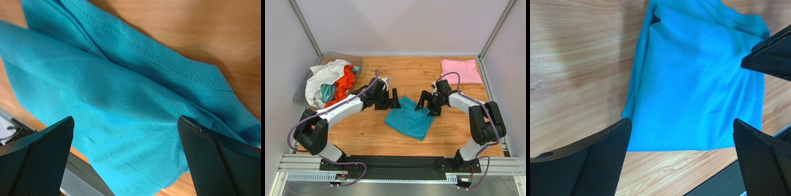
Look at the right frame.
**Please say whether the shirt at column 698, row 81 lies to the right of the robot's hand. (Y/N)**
Y

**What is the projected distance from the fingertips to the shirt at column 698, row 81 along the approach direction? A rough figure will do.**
About 4 in, forward only.

